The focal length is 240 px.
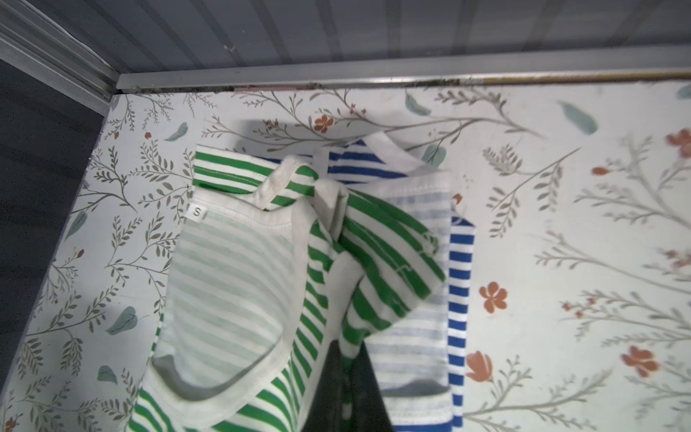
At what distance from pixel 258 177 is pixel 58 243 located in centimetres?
25.6

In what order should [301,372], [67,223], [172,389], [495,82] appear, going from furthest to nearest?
[67,223]
[495,82]
[172,389]
[301,372]

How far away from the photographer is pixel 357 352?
87 millimetres

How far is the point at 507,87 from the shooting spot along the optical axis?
180 millimetres

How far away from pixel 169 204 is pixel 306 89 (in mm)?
161

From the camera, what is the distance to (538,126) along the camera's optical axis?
0.554ft

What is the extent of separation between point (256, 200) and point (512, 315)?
0.177m

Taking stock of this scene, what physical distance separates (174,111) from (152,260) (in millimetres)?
143

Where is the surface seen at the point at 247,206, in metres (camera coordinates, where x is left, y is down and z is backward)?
(0.066, -0.006, -0.163)

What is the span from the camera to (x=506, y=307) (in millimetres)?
150

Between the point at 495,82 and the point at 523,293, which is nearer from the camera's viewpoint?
the point at 523,293

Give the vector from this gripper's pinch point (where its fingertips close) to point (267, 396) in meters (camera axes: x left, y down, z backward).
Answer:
(0.046, 0.048, -0.046)

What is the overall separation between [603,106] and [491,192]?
0.301 ft

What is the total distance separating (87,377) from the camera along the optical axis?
0.666 ft

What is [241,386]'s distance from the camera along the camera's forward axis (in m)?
0.142

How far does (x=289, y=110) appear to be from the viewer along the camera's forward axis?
0.218 meters

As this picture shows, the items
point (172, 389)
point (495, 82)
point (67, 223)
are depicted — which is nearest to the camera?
point (172, 389)

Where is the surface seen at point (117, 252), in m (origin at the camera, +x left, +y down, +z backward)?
(0.214, 0.032, -0.226)

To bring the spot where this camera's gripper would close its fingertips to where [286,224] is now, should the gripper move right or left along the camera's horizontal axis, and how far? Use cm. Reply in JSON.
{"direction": "left", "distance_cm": 3.7}

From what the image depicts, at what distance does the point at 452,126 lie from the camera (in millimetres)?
182

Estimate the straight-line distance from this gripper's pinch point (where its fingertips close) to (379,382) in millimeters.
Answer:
51

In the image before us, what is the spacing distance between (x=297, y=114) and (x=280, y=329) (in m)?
0.164

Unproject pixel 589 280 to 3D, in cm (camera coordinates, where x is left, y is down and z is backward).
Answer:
(-14.5, 3.6, -14.4)

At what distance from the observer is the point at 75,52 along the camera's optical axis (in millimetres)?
284

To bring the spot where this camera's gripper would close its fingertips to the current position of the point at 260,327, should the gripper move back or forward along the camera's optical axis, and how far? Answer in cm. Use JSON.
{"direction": "forward", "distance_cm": 5.2}

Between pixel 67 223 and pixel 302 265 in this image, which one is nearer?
pixel 302 265

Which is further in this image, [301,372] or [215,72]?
[215,72]
